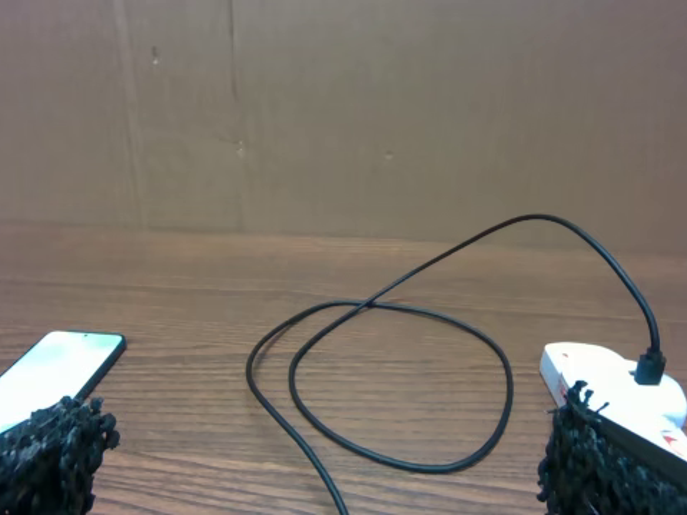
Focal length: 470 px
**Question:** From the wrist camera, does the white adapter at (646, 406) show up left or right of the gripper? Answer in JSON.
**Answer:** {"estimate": "right"}

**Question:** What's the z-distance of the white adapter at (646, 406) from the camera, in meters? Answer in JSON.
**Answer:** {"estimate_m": 0.281}

